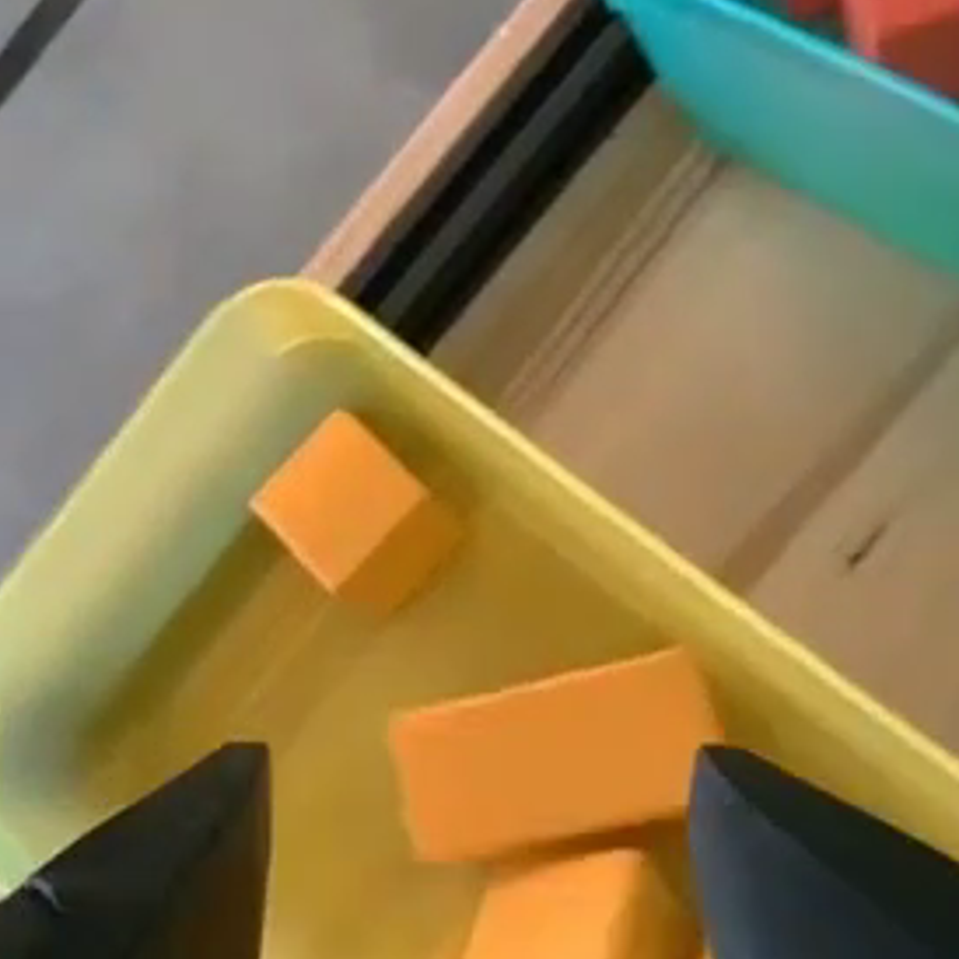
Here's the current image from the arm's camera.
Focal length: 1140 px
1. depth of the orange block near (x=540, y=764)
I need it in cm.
~20.9cm.
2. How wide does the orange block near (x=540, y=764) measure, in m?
~0.028m.
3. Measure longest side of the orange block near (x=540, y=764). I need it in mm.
~59mm.
